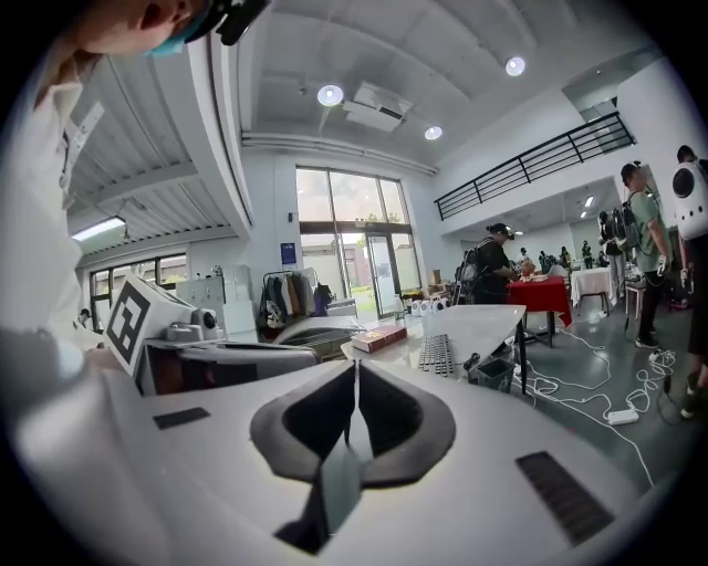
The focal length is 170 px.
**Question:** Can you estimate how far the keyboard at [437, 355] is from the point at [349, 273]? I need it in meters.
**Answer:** roughly 3.85m

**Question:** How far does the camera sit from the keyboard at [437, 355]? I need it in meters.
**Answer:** roughly 0.56m

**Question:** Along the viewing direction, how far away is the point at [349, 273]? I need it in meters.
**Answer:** roughly 4.36m

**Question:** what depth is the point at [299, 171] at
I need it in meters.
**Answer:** roughly 4.09m

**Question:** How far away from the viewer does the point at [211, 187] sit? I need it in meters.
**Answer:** roughly 1.47m

